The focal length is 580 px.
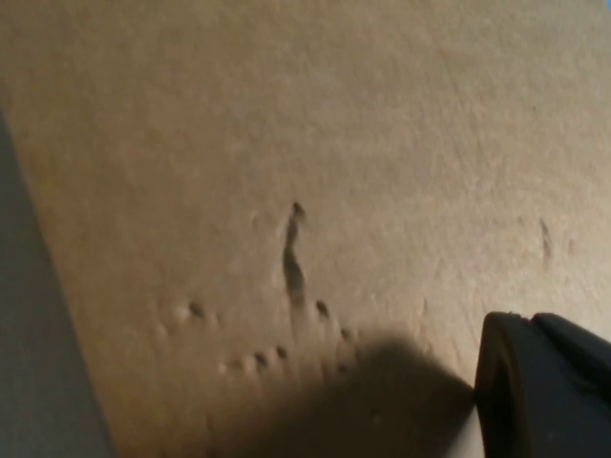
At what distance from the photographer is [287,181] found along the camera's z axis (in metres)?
0.12

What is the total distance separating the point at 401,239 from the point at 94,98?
2.85 inches

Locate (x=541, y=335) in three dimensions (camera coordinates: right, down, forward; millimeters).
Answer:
(43, 18, 106)

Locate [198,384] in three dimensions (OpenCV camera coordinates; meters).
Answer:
(-0.019, 0.026, 0.100)

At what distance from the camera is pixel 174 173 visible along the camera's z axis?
0.358 ft

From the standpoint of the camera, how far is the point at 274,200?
0.12 meters

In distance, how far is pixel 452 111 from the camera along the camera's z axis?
0.542ft

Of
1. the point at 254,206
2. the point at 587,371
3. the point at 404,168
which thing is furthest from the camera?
the point at 404,168

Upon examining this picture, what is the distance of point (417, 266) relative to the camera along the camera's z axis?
13.5 cm

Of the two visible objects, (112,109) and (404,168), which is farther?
(404,168)

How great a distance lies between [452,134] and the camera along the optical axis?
16.1 centimetres

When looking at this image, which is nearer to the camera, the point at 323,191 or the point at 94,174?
the point at 94,174

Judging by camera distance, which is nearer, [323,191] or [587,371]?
[587,371]

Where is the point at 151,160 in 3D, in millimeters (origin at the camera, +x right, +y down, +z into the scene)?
(-29, -14, 108)

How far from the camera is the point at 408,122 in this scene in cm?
15.2

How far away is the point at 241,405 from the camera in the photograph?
0.336ft

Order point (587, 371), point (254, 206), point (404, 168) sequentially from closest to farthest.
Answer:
point (587, 371) < point (254, 206) < point (404, 168)

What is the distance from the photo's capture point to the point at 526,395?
0.283 feet

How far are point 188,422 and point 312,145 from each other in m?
0.07

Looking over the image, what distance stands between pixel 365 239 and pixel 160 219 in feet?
0.15

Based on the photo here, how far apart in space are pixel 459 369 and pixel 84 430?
0.08 meters

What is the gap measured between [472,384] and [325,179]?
58 millimetres

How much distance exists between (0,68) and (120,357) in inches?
2.05
